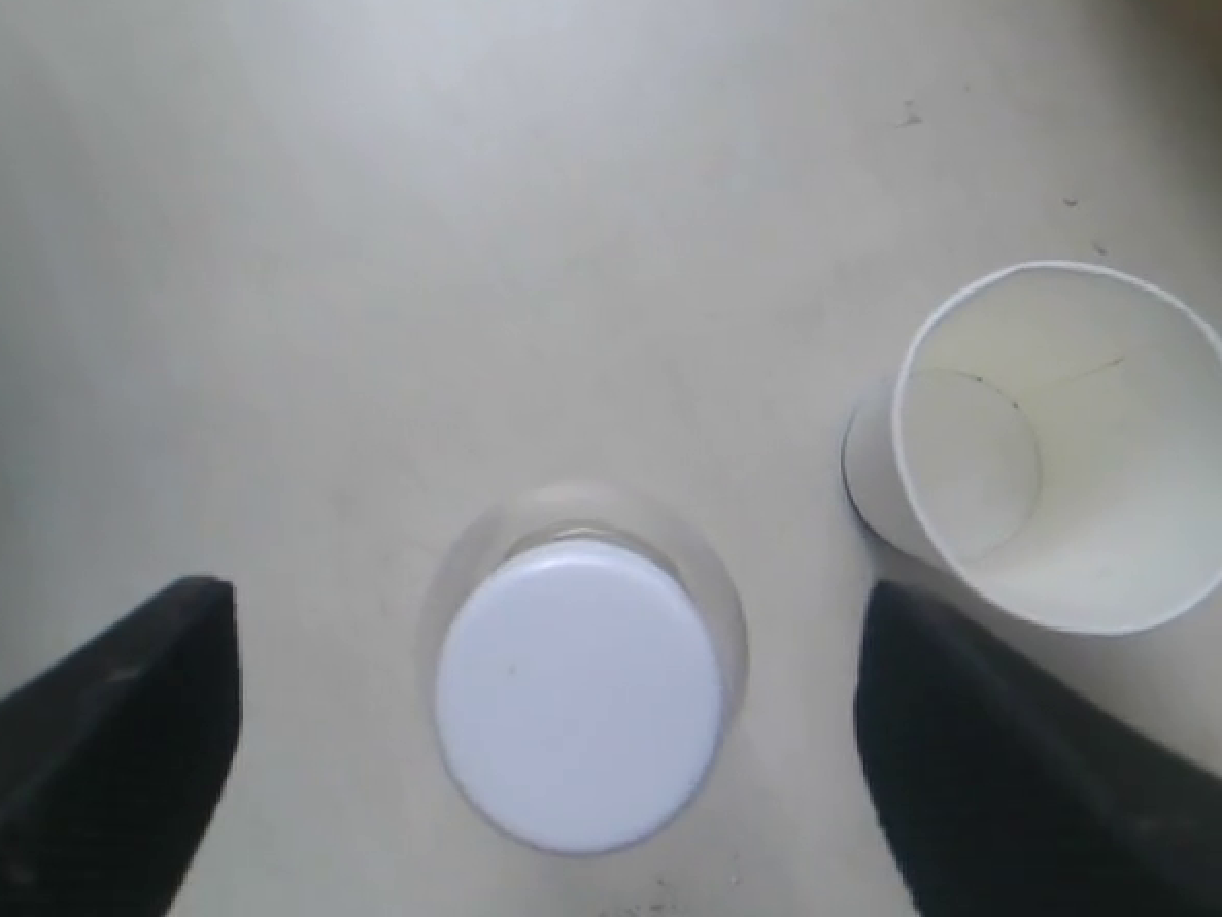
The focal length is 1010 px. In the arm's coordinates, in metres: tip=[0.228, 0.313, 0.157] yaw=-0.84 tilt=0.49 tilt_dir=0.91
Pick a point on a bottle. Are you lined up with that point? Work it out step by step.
Bottle: pixel (571, 697)
Spot straight below the gripper: (563, 633)
Error right in the picture: about 0.001 m
Error up in the picture: about -0.008 m
Picture right, in the arm's axes = (cos(yaw), sin(yaw)) = (cos(-0.84), sin(-0.84)) = (0.667, -0.745)
Picture up, in the arm's axes = (-sin(yaw), cos(yaw)) = (0.745, 0.667)
Move = error right * picture right + error up * picture up = 0.001 * (0.667, -0.745) + (-0.008) * (0.745, 0.667) = (-0.005, -0.006) m
New position = tip + move = (0.228, 0.313) + (-0.005, -0.006) = (0.223, 0.307) m
Length of the move = sqrt((-0.005)^2 + (-0.006)^2) = 0.008 m
Lined up (within 0.02 m)? 0.008 < 0.02, so yes
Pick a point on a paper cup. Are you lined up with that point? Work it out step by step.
Paper cup: pixel (1035, 454)
Spot straight below the gripper: (563, 633)
Error right in the picture: about 0.121 m
Error up in the picture: about 0.036 m
Picture right, in the arm's axes = (cos(yaw), sin(yaw)) = (cos(-0.84), sin(-0.84)) = (0.667, -0.745)
Picture up, in the arm's axes = (-sin(yaw), cos(yaw)) = (0.745, 0.667)
Move = error right * picture right + error up * picture up = 0.121 * (0.667, -0.745) + 0.036 * (0.745, 0.667) = (0.108, -0.066) m
New position = tip + move = (0.228, 0.313) + (0.108, -0.066) = (0.336, 0.247) m
Length of the move = sqrt(0.108^2 + (-0.066)^2) = 0.127 m
Lined up (within 0.02 m)? 0.127 >= 0.02, so no
